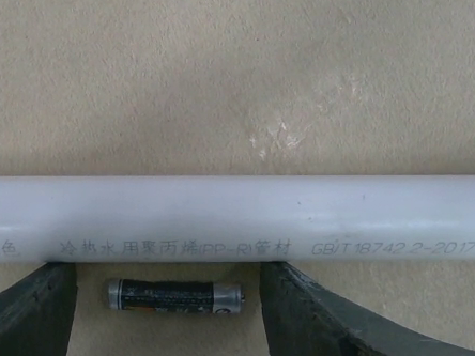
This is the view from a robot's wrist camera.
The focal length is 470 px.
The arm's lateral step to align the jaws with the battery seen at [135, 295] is 1.0 centimetres to the left.
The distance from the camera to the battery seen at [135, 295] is 14.6 centimetres.
